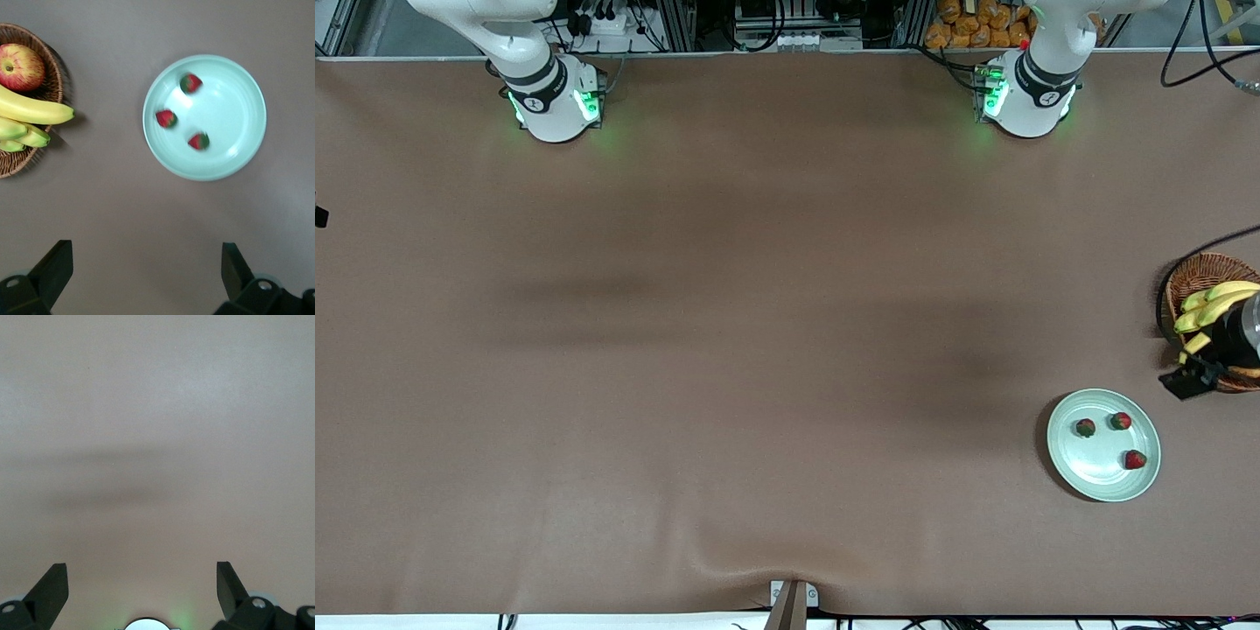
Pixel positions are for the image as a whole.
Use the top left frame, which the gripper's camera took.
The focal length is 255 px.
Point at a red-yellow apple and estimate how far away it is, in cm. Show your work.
Location: (18, 68)
Endpoints: (18, 44), (18, 90)
Apparent span = 90 − 44 = 46 px
Real span ≈ 6.9 cm
Depth = focal length × real span / apparent span = 255 × 6.9 / 46 = 38.2 cm
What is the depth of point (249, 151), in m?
0.415
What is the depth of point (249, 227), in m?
0.458
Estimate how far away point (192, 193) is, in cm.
46.0
